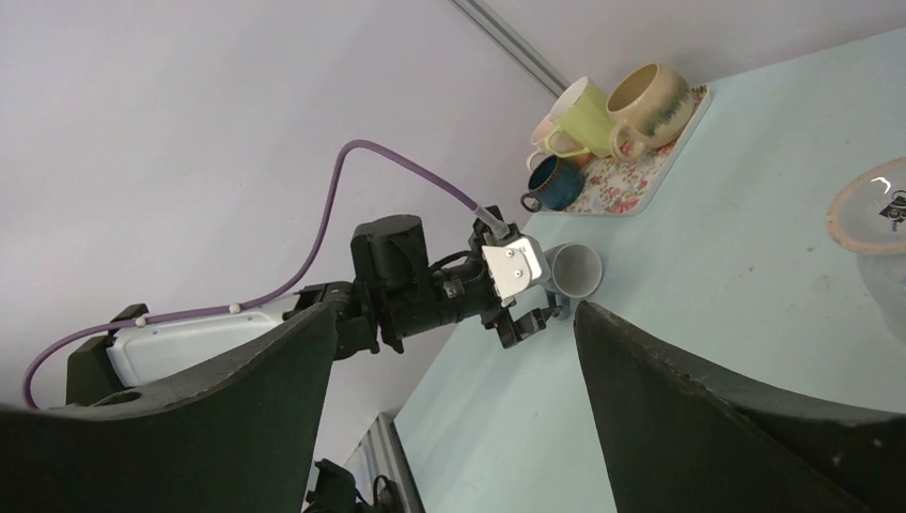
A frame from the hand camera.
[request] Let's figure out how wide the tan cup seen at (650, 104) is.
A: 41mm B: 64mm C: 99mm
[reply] C
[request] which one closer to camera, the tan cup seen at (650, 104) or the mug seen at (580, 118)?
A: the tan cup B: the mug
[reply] A
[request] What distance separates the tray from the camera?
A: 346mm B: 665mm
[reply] B
